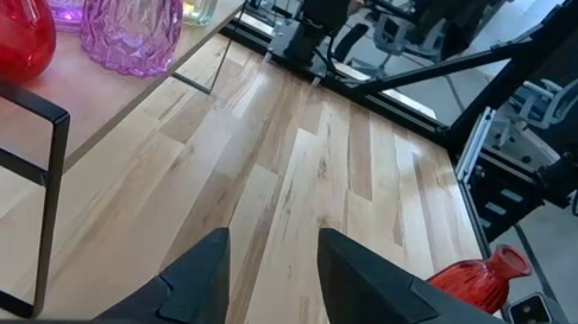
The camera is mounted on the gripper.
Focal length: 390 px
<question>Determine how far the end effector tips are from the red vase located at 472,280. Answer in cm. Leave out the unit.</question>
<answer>37.6</answer>
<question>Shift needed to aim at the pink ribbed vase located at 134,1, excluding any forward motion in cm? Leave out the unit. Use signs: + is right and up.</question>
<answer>[-8.3, 7.9]</answer>
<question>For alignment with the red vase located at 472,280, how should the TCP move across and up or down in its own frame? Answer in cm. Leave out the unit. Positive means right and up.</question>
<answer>[22.6, -17.9]</answer>
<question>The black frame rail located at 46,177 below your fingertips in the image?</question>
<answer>no</answer>
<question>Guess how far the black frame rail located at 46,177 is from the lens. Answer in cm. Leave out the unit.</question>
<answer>18.8</answer>
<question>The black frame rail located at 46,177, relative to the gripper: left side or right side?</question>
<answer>left</answer>
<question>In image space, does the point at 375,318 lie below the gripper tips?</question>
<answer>yes</answer>
